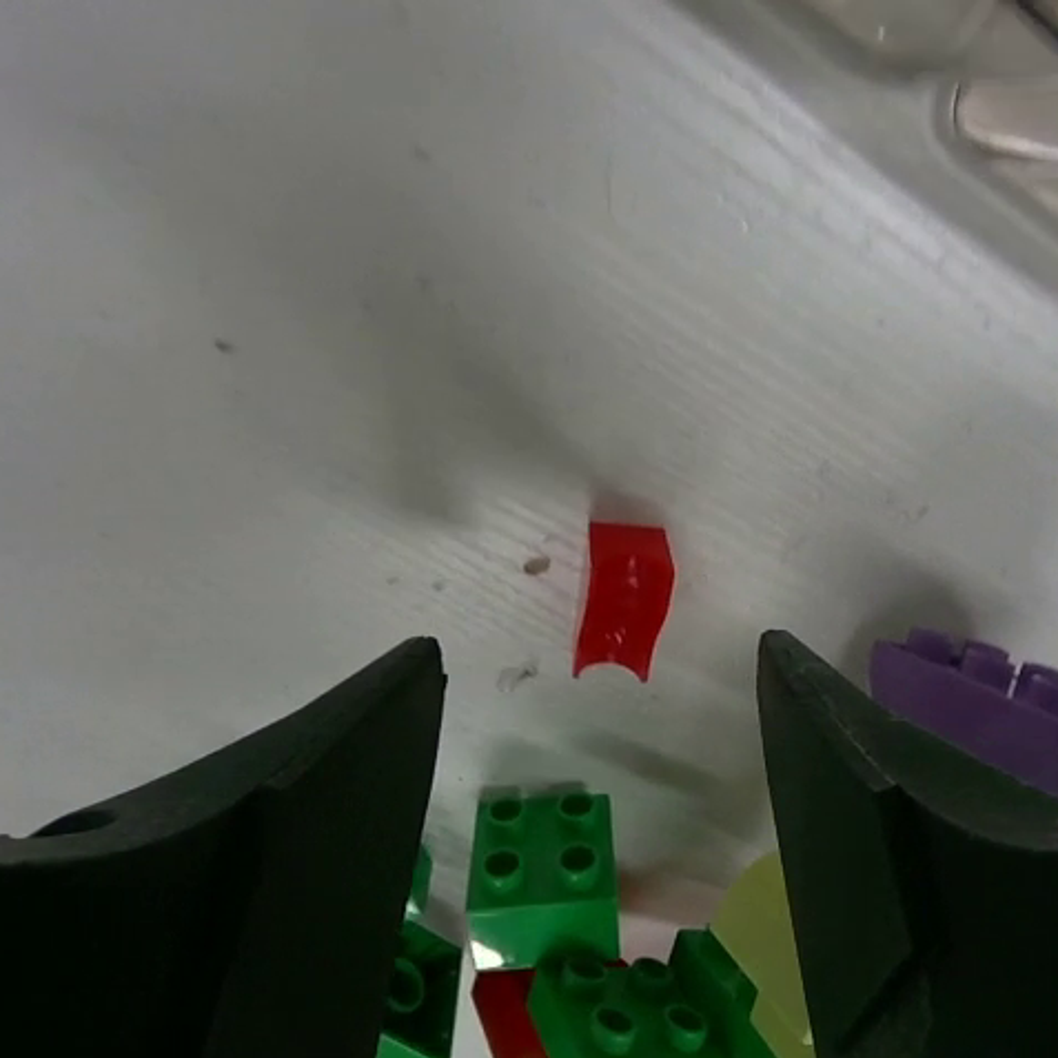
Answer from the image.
**Question:** Can you tell how far the small red lego at (633,566) is from the camera?
**Answer:** ~168 mm

**Question:** Does the green brick at (544,855) stretch wider than 60 mm?
**Answer:** No

